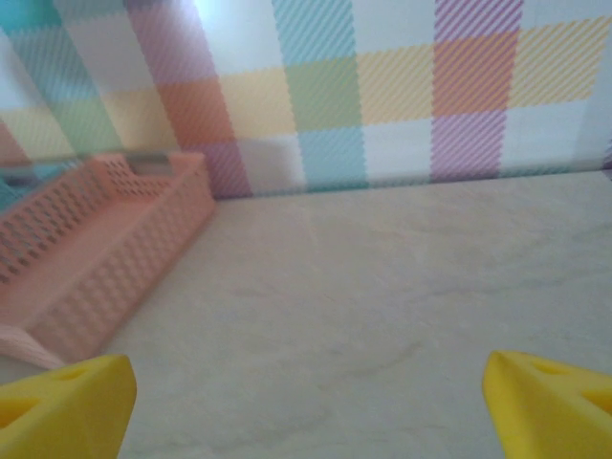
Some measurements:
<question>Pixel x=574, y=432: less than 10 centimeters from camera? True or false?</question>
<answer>true</answer>
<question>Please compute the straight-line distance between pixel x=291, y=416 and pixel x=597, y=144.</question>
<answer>approx 490 millimeters</answer>
